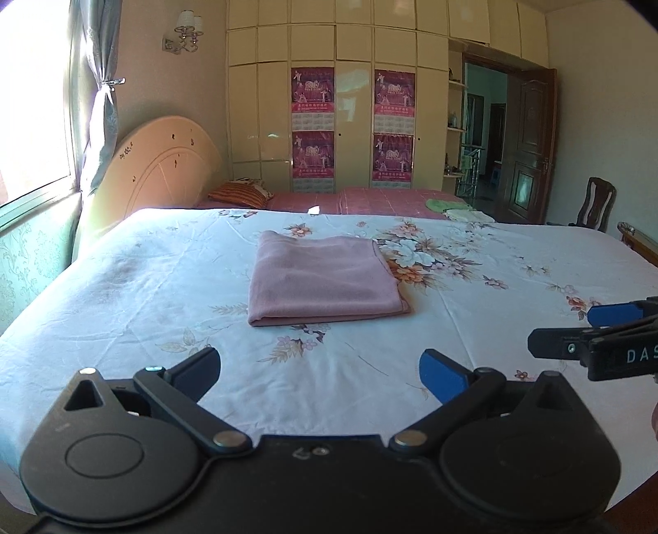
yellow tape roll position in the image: No yellow tape roll in this image.
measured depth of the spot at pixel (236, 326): 43 cm.
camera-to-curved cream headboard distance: 139 cm.
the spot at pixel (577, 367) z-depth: 33 cm.
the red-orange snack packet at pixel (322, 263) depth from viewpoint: Not visible.
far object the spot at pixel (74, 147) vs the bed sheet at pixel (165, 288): The spot at pixel (74, 147).
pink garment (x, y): (325, 279)
